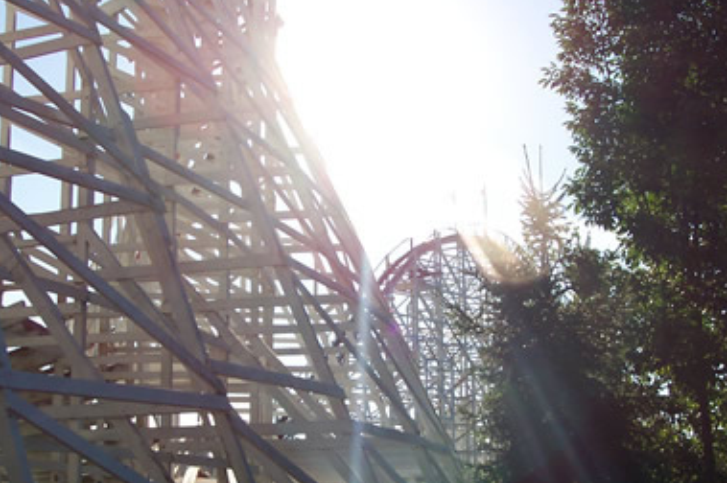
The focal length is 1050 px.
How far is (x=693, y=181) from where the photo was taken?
36.5ft

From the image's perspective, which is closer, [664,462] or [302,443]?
[664,462]

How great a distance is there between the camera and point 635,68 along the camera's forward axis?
11.8 meters

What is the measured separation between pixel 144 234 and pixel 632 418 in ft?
16.5

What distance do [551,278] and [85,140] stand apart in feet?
16.2

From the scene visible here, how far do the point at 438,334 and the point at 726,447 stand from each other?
14213 mm

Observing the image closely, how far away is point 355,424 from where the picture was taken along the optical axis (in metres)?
12.0

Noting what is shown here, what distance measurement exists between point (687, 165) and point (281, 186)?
6.50 metres

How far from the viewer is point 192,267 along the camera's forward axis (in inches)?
502

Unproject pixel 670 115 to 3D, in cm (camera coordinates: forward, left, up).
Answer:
(1159, -338, 138)

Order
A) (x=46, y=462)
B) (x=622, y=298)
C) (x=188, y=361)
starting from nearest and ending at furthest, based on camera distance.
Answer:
(x=188, y=361) < (x=622, y=298) < (x=46, y=462)

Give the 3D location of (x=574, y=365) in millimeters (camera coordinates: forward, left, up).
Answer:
(9746, -1975, -1157)

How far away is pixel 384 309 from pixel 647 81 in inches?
264

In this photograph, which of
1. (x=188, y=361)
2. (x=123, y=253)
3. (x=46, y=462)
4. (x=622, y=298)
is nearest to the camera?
(x=188, y=361)

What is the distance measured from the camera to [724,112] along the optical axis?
11512 millimetres

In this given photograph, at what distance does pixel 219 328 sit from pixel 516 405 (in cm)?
514

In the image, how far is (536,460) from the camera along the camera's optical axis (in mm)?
9452

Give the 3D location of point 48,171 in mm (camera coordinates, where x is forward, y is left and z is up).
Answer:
(9385, 2774, 614)

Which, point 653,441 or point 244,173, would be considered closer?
point 653,441

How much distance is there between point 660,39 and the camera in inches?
468

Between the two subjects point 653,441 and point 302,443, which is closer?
point 653,441

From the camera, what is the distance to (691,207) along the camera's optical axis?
37.4 ft

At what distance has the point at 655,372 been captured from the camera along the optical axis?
37.9 ft
